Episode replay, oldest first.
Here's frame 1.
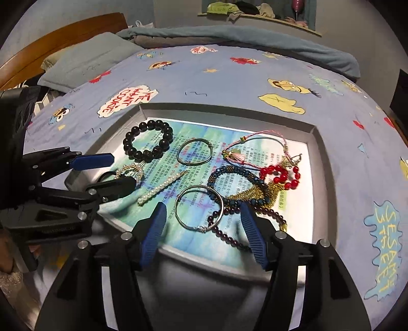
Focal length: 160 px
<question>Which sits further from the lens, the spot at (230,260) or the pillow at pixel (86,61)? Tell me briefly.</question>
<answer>The pillow at pixel (86,61), by depth.</answer>
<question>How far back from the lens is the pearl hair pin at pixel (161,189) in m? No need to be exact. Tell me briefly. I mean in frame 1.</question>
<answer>Depth: 0.17 metres.</answer>
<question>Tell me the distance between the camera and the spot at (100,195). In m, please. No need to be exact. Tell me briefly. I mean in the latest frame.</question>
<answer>About 0.11 metres from the camera.</answer>
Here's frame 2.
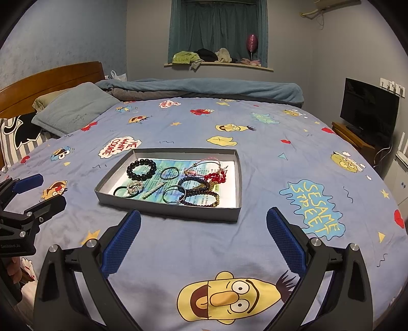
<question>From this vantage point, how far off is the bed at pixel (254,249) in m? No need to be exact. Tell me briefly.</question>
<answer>About 0.20 metres.</answer>
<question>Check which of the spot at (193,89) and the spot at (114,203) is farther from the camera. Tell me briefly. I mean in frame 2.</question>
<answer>Farther: the spot at (193,89)</answer>
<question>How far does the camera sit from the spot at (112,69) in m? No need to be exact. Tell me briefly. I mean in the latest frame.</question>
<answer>1.63 metres, roughly.</answer>
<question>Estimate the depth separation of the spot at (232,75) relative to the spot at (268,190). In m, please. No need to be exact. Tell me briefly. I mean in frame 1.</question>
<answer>Approximately 0.24 metres.</answer>
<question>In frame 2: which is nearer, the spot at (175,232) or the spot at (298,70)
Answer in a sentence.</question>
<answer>The spot at (175,232) is nearer.</answer>
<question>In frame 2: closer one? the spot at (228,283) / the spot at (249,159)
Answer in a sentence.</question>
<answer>Pretty sure it's the spot at (228,283).</answer>
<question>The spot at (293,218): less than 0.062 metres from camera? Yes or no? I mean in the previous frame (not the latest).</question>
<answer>No.</answer>
